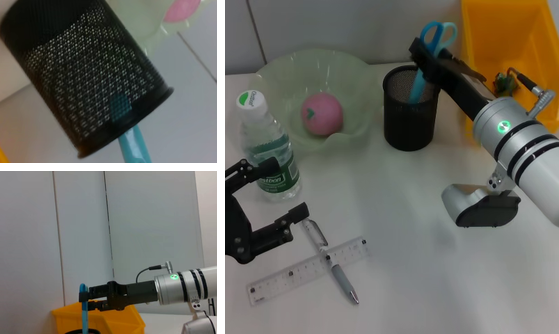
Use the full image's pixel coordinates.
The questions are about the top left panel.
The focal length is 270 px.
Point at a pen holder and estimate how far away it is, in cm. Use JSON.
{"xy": [87, 79], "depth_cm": 15.9}
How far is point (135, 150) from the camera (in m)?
0.17
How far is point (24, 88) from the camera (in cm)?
36.4
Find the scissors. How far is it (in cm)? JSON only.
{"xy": [135, 150], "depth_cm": 17.2}
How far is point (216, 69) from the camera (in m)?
0.44
